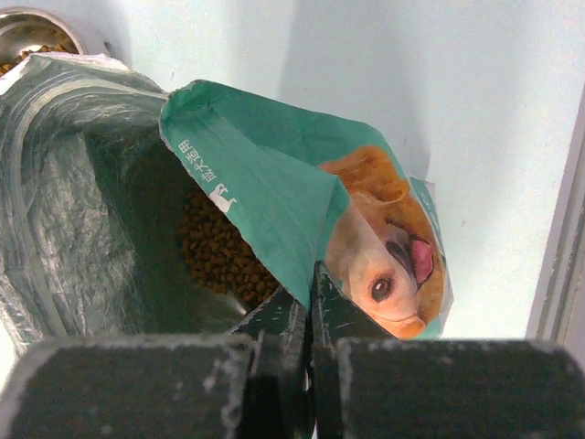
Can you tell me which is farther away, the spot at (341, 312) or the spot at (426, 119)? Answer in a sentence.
The spot at (426, 119) lies farther out.

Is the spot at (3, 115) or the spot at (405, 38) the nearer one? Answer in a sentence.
The spot at (3, 115) is closest.

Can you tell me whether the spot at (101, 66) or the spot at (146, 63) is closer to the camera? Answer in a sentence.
The spot at (101, 66) is the nearer one.

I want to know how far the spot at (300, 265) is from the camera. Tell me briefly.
About 11.4 centimetres from the camera.

